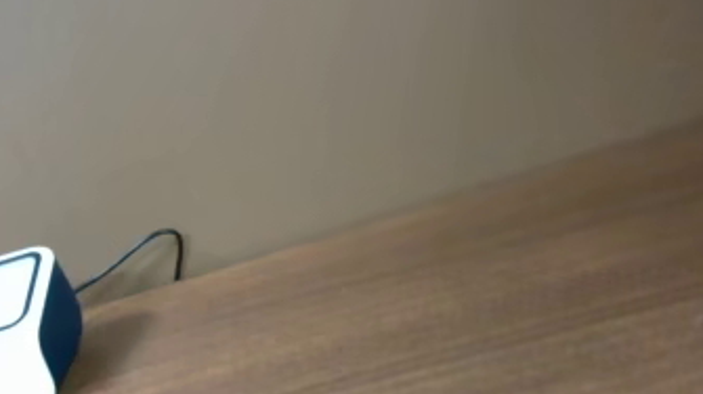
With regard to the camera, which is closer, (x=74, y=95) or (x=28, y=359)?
(x=28, y=359)

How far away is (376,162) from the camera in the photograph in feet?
2.06

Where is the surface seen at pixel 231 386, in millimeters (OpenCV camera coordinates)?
(-81, 129, 454)

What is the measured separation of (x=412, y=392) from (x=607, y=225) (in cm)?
21.5

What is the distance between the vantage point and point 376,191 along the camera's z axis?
2.090 feet

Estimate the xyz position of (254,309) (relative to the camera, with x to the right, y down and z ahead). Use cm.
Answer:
(-7.8, 9.1, 54.6)

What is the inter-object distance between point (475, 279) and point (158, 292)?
30.0 centimetres

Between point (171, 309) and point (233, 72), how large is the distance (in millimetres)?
212

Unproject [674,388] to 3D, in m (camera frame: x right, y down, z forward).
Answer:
(0.164, 0.098, 0.342)

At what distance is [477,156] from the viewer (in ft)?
2.08

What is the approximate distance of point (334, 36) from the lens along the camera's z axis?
581 mm

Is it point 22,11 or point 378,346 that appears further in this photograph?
point 22,11

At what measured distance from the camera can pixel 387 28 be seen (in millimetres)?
584

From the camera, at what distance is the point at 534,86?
616 mm

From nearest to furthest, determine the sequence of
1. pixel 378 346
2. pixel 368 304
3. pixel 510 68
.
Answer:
1. pixel 378 346
2. pixel 368 304
3. pixel 510 68

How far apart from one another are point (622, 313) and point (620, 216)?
0.13 m

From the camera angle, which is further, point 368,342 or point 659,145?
point 659,145

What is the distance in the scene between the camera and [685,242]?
46.2cm

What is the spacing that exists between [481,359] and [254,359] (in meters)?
0.16

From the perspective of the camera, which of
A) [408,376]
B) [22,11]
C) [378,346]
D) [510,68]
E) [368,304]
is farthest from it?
[510,68]

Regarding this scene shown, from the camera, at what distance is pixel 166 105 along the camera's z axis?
1.930 feet

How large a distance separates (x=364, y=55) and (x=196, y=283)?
255 millimetres

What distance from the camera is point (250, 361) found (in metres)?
0.47
